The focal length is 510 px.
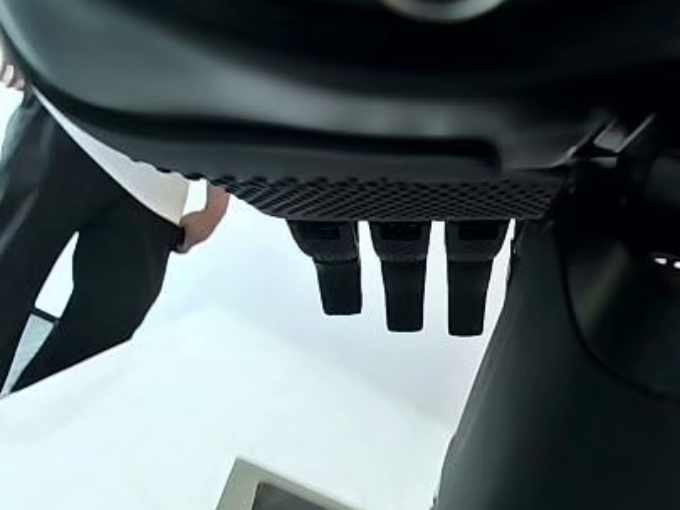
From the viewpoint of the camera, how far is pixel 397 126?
2.45 inches

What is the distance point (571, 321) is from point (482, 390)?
1.03 inches

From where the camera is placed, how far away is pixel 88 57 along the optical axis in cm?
6.0

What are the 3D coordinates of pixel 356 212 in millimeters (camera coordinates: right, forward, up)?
(3, 92, 7)

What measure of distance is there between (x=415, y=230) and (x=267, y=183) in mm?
56

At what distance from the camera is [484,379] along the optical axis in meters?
0.08

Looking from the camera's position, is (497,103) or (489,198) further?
(489,198)

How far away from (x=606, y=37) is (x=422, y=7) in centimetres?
1.8

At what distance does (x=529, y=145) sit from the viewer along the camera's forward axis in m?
0.06

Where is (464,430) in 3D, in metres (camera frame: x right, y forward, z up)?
(0.022, 0.086, -0.031)

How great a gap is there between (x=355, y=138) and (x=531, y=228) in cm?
3.2

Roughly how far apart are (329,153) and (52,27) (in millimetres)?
29

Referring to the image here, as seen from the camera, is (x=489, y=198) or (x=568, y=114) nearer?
(x=568, y=114)

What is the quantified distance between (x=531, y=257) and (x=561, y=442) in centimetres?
2.6

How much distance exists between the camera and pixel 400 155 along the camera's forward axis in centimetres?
6.6

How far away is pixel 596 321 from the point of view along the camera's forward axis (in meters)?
0.06

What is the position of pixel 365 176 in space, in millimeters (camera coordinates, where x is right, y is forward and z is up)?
(4, 76, 11)

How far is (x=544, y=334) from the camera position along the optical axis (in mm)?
65

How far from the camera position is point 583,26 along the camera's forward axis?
49mm

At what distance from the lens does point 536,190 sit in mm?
75

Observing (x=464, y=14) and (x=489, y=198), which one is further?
(x=489, y=198)
